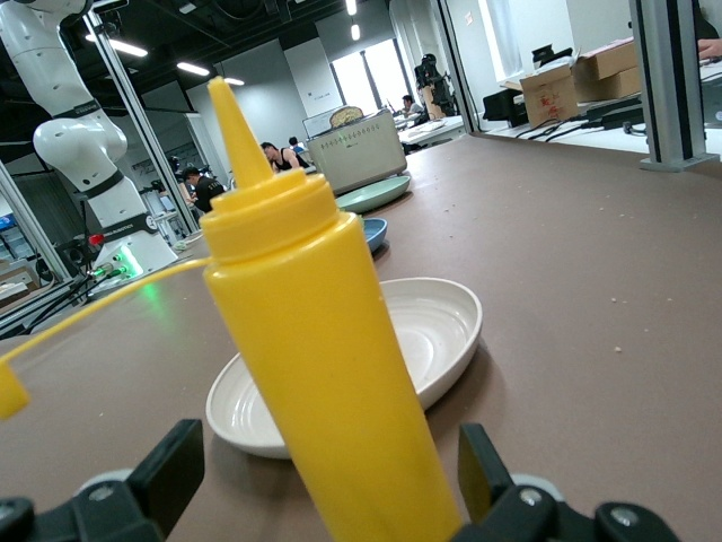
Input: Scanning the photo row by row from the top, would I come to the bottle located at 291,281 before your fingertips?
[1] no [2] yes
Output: 2
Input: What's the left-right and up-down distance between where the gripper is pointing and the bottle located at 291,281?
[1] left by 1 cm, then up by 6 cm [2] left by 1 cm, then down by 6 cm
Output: 1
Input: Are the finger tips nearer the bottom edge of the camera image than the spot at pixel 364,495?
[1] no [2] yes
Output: 1
